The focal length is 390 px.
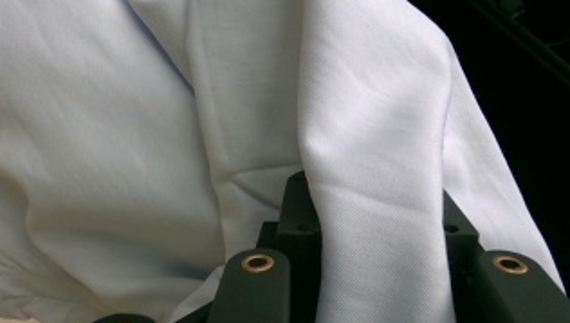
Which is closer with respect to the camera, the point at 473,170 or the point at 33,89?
the point at 473,170

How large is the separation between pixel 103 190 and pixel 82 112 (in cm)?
2.6

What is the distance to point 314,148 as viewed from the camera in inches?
3.39

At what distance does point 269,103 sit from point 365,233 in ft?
0.173

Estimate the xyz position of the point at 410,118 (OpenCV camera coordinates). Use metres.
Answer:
(0.028, -0.010, 0.085)

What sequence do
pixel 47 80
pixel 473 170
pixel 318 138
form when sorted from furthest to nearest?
1. pixel 47 80
2. pixel 473 170
3. pixel 318 138

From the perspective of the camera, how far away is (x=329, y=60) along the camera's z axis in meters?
0.092

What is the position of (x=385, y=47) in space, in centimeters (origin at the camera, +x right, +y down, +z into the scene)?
(2.5, -2.8, 9.5)

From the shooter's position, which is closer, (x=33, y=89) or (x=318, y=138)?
(x=318, y=138)

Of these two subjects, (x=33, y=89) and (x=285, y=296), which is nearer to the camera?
(x=285, y=296)

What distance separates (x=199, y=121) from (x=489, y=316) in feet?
0.315

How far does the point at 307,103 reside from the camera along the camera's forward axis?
9.0cm

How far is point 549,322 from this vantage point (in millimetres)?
52

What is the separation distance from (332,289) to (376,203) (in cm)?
1.9

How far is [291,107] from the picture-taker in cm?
11.0

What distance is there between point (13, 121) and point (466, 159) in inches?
5.54

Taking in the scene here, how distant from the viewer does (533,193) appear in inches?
38.31

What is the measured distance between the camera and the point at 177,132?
0.126m

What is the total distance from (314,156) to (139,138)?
6.6cm

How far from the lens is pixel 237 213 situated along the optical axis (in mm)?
117

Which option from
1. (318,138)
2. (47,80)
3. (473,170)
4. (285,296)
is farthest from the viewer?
(47,80)

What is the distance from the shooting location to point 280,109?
0.112 meters

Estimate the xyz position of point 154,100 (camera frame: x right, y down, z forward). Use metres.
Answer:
(-0.041, -0.019, 0.128)
